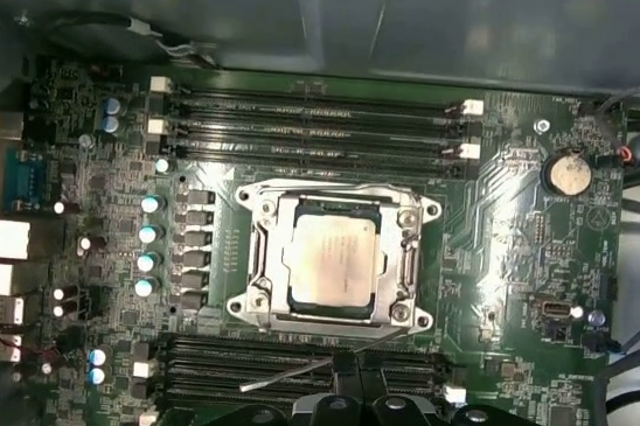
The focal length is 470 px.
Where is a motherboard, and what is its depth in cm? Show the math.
Position in the image: (251, 224)
Endpoints: (43, 264), (615, 295)
Size in pixels = sqrt((615 - 43)**2 + (295 - 264)**2) = 573 px
Physical size ~ 28.6 cm
Depth = focal length * physical size / size in pixels = 470 * 28.6 / 573 = 23.5 cm
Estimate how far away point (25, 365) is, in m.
0.23
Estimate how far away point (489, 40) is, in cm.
17.4
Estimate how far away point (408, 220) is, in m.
0.23
